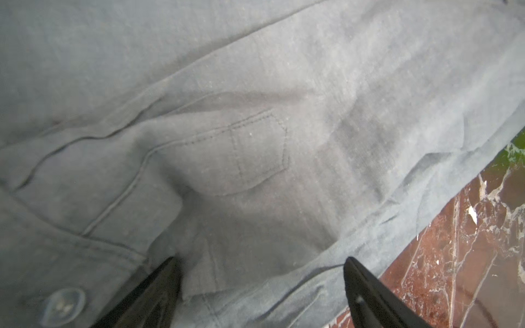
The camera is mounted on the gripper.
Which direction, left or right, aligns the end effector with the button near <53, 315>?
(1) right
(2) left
(2)

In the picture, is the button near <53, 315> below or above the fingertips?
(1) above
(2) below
(2)

